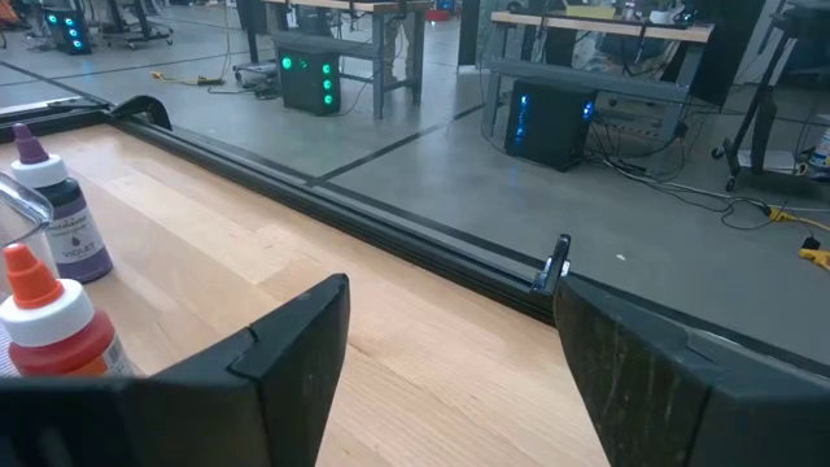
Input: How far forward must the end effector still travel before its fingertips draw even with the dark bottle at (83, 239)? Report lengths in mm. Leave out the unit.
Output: 190
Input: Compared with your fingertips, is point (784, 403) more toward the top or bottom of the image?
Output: Bottom.
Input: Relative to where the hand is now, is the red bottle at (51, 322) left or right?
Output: left
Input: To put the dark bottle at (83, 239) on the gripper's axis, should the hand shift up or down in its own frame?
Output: down
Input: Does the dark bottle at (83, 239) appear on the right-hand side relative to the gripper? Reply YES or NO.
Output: NO.
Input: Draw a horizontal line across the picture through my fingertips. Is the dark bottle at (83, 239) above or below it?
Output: Above.
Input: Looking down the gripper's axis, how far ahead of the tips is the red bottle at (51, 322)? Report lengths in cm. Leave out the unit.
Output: 4.6
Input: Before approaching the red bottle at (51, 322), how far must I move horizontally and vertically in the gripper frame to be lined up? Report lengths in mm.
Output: 156 left, then 37 down
